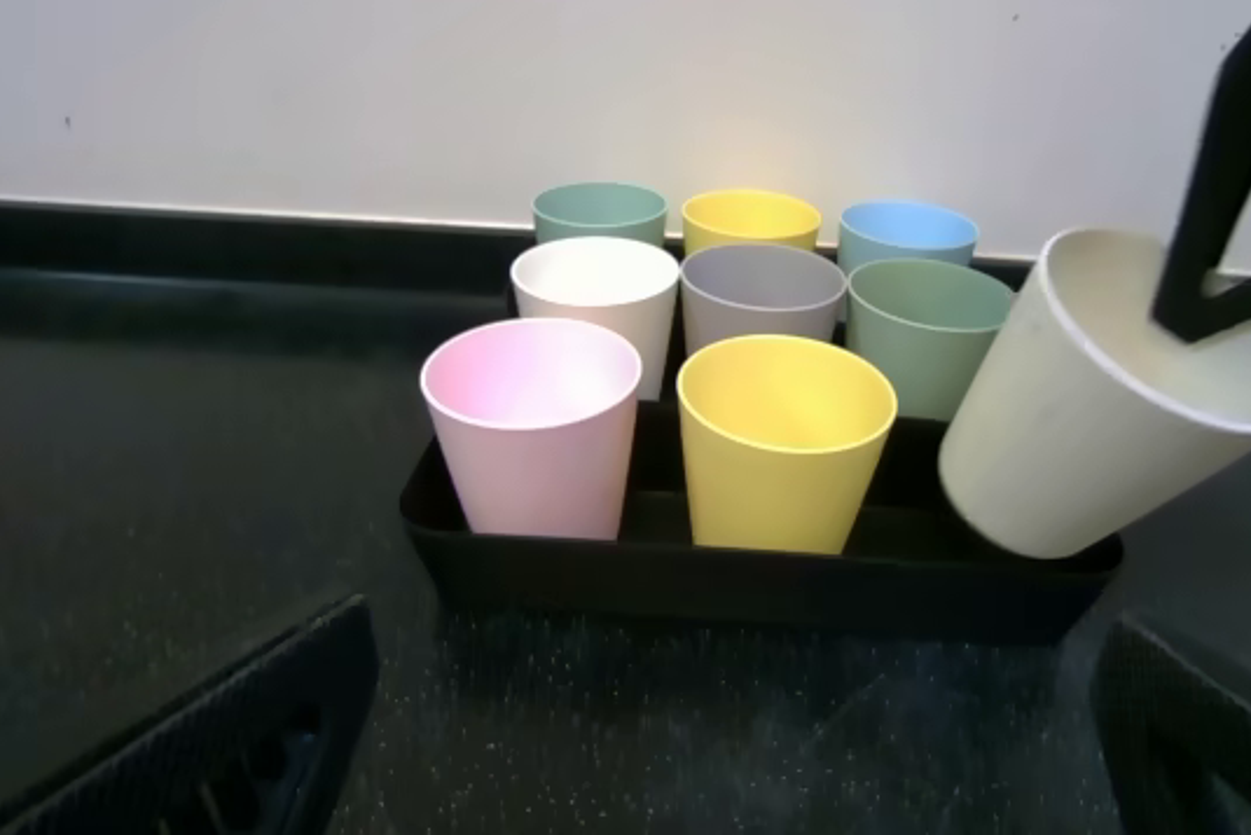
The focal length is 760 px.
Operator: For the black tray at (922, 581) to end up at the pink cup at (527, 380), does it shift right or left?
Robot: left
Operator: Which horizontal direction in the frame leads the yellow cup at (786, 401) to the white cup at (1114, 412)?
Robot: right
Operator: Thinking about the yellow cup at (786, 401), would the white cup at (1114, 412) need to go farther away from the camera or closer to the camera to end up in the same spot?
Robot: farther
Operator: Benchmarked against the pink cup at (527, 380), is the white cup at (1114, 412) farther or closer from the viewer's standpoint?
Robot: closer
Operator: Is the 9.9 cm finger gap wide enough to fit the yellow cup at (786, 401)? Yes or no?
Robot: yes
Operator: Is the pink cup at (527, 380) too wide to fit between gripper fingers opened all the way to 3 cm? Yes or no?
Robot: yes
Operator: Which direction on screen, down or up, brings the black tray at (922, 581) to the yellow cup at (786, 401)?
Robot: up
